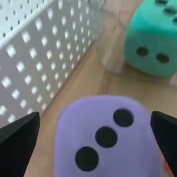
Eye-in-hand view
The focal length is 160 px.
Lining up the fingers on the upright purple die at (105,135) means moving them 8mm right and 20mm down.
